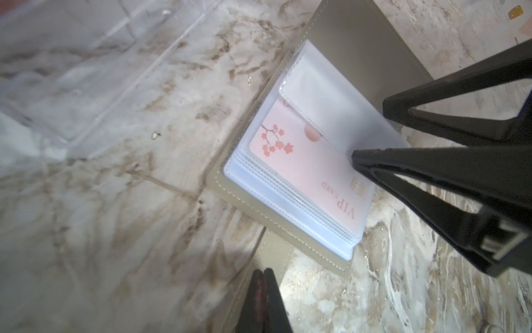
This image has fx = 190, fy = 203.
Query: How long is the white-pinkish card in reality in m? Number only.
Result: 0.086
